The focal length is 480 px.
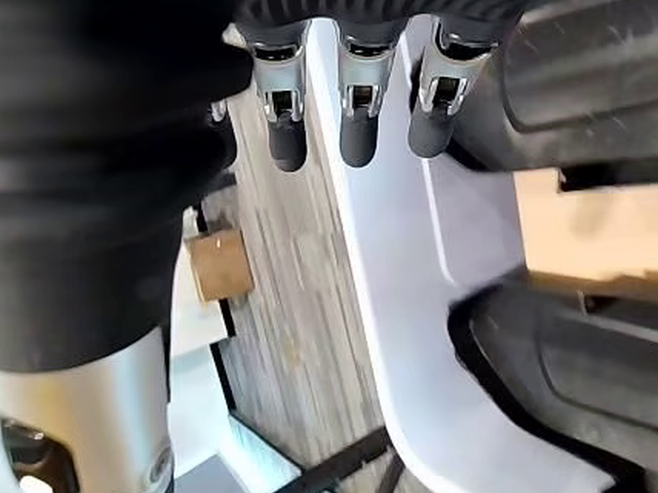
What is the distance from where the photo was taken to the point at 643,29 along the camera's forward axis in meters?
0.27

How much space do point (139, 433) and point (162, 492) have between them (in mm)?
18

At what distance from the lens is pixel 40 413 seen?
2.68 inches

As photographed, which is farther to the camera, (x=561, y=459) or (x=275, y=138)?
(x=561, y=459)

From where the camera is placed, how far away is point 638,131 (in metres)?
0.28

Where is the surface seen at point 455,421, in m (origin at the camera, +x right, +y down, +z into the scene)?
(0.103, 0.142, 0.399)

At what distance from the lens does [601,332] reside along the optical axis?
327 millimetres

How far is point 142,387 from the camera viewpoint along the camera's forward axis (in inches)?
2.91

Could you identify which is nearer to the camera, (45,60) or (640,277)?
(45,60)

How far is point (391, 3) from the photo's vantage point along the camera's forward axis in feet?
0.27

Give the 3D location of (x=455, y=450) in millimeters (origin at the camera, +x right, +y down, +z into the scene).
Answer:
(97, 156, 377)

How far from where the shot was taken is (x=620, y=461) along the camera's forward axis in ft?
1.07

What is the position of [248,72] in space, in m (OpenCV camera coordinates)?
(-0.012, -0.025, 0.069)

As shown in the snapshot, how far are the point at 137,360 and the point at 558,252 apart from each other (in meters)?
0.35

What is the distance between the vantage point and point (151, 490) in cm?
8.2

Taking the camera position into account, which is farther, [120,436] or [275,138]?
[275,138]

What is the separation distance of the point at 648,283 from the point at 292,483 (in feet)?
2.07

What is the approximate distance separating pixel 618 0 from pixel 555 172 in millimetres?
115

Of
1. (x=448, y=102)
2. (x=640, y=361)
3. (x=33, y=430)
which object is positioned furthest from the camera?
(x=640, y=361)

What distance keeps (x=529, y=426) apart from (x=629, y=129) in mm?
228

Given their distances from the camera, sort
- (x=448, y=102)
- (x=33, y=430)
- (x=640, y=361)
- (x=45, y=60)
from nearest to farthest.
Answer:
(x=45, y=60) → (x=33, y=430) → (x=448, y=102) → (x=640, y=361)

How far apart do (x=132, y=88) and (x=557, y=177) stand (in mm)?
347

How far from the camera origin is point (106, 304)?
64 millimetres
